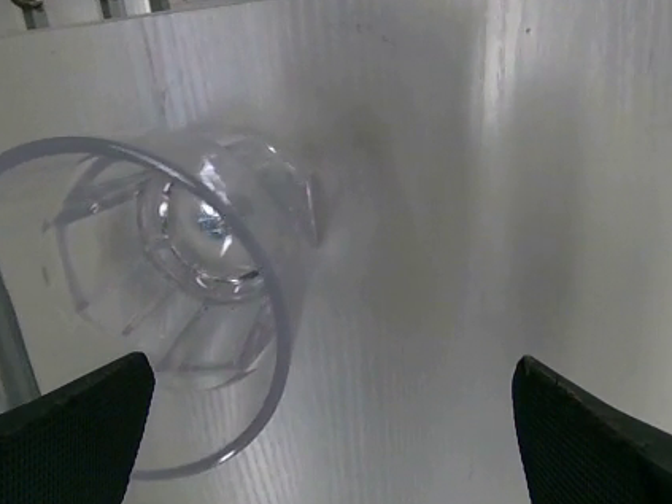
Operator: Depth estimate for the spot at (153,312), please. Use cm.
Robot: 23.9
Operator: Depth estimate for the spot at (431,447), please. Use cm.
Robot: 24.0
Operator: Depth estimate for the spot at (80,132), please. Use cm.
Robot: 22.0
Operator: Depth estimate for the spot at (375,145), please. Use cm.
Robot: 20.6
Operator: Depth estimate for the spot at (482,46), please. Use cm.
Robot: 19.2
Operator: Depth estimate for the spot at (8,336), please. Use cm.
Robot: 25.3
